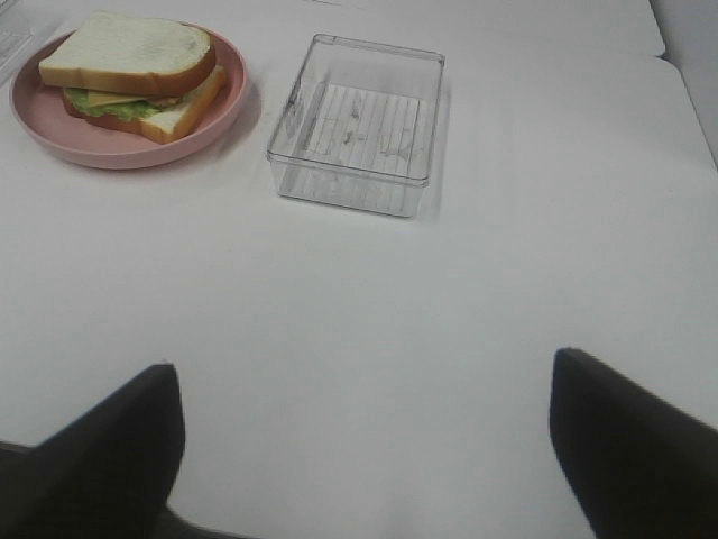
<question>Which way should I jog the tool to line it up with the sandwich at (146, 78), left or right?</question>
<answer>left</answer>
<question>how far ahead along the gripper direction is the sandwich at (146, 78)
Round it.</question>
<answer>0.40 m</answer>
